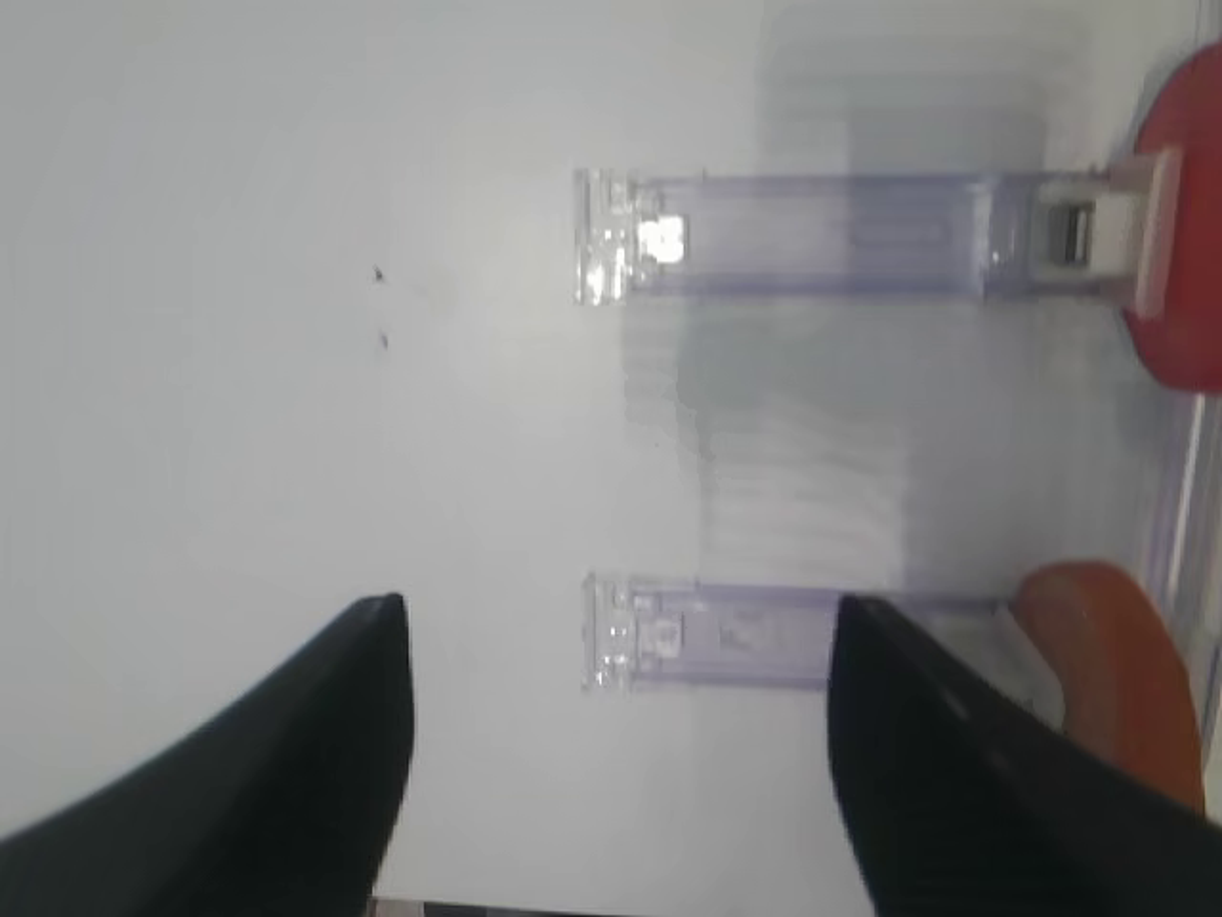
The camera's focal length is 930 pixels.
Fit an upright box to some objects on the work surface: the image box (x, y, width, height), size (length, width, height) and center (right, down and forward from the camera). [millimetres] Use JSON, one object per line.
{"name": "clear plastic tube", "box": [575, 155, 603, 151], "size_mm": [143, 36, 48], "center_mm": [59, -58, 243]}

